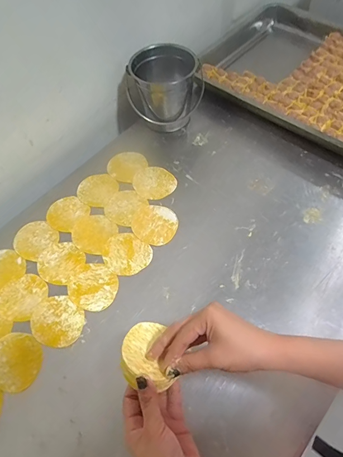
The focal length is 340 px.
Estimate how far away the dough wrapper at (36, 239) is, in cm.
62.3
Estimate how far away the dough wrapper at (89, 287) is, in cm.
56.8
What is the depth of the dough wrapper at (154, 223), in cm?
62.5
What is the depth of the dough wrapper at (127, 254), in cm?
59.5
